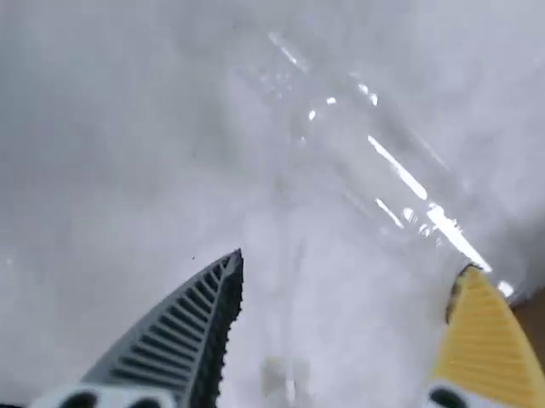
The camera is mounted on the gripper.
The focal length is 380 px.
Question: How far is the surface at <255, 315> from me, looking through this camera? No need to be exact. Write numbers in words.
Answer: seven inches

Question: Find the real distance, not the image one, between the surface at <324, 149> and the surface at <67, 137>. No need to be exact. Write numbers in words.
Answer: four inches

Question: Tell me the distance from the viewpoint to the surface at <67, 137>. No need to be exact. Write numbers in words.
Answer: five inches

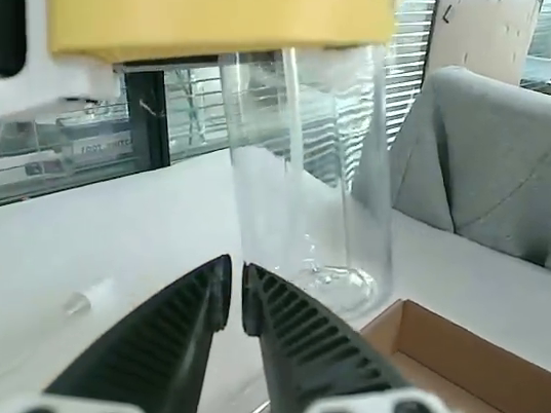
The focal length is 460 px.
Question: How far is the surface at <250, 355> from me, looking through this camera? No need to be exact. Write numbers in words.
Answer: fifteen inches

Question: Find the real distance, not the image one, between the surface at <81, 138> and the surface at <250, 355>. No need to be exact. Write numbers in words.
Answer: nineteen inches

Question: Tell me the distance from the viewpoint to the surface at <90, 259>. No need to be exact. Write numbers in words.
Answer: nineteen inches

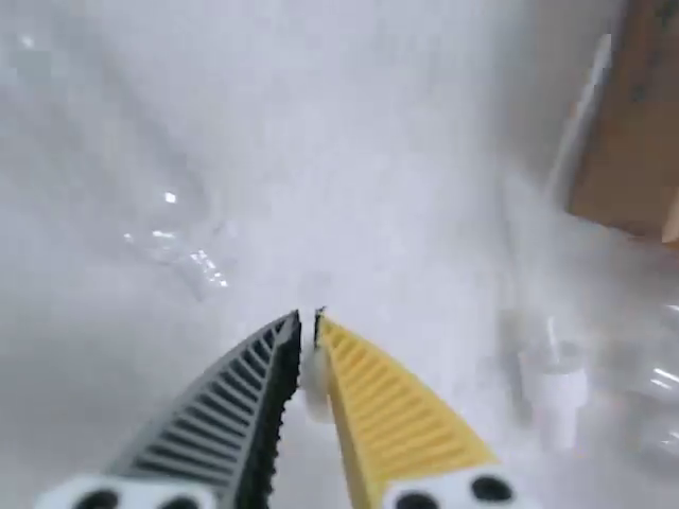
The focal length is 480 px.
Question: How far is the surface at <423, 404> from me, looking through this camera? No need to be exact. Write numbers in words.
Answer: four inches

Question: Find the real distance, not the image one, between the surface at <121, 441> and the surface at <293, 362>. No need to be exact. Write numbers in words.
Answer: four inches

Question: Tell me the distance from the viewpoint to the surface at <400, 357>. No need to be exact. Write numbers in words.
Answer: seven inches

